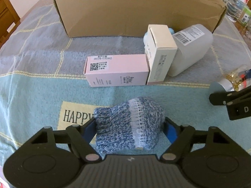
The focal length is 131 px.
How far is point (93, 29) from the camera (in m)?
0.211
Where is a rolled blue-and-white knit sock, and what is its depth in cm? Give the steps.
Location: (130, 124)
Edges: (96, 129), (165, 121)
Span in the image = sqrt((165 - 96)^2 + (129 - 121)^2) = 69 px
Actual span ≈ 7.1 cm
Depth = focal length * actual span / span in the image = 131 * 7.1 / 69 = 13.5 cm
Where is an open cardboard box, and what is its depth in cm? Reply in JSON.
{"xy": [132, 10], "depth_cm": 17.3}
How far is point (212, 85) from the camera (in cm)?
16.3
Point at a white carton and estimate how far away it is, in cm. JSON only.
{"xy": [160, 52], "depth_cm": 12.4}
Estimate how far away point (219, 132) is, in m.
0.074
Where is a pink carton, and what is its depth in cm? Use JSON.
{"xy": [116, 70], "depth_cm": 15.1}
